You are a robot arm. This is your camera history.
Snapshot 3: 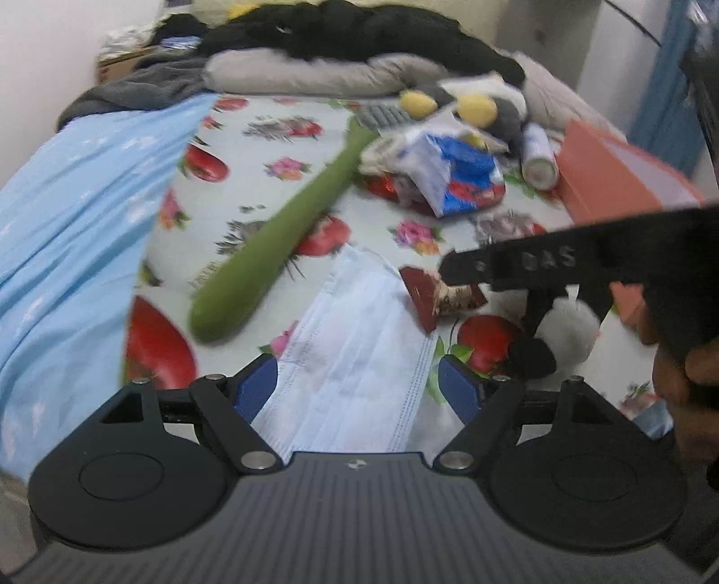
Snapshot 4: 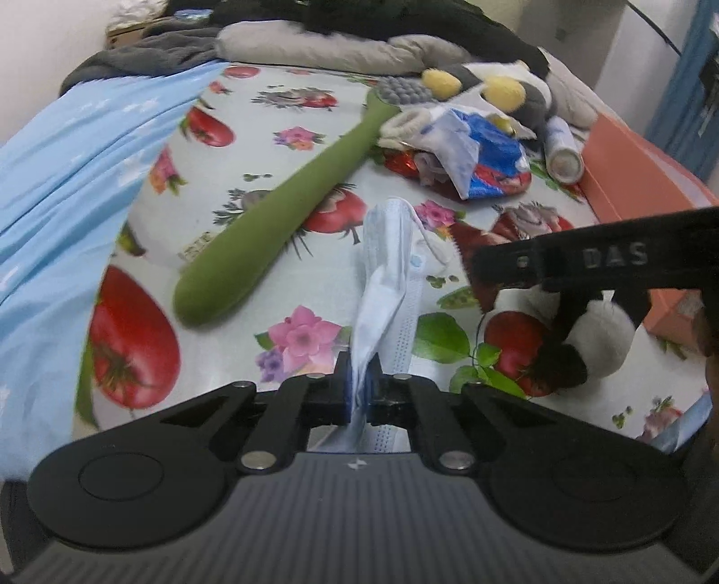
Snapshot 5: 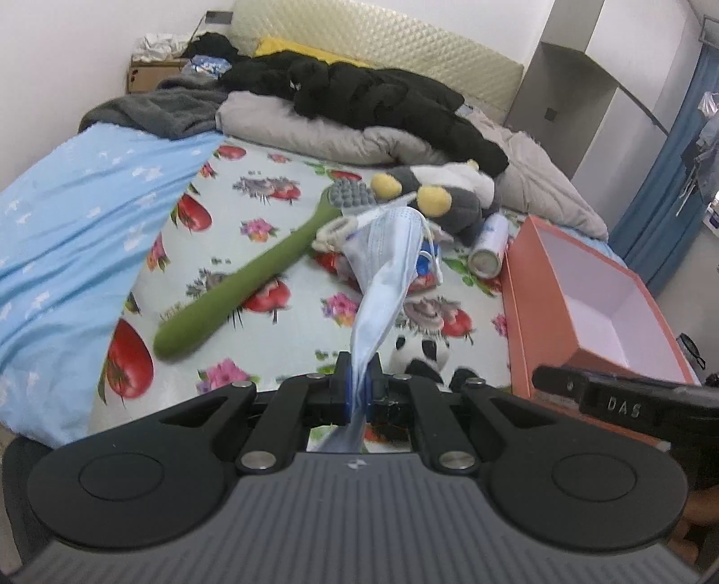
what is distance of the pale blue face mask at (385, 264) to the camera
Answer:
17.3 centimetres
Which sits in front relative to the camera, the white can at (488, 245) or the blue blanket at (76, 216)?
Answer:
the blue blanket
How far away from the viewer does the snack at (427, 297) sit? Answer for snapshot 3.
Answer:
23.7 centimetres
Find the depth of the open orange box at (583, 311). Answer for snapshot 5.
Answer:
56.6 centimetres
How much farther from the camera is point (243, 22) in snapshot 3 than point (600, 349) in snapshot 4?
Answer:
54.8 centimetres
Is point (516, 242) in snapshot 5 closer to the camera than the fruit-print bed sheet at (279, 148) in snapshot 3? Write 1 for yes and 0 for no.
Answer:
0
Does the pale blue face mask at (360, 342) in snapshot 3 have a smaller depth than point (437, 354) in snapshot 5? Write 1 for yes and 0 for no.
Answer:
1
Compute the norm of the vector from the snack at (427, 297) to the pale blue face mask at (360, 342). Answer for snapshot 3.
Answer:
5.7 centimetres
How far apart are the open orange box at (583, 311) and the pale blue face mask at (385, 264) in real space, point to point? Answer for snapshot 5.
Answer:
59.3 centimetres
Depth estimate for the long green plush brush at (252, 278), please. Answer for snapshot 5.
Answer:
36.9 centimetres
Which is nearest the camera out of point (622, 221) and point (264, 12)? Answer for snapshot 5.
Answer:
point (264, 12)
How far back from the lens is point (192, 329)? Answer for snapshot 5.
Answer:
29.3 centimetres
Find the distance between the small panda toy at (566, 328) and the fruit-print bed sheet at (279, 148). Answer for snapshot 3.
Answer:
39.7 centimetres
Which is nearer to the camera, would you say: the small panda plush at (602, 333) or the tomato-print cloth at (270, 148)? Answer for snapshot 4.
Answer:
the small panda plush
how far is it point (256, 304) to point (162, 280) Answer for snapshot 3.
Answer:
7.2 centimetres
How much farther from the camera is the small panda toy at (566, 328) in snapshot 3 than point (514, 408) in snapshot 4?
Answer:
12.5 centimetres
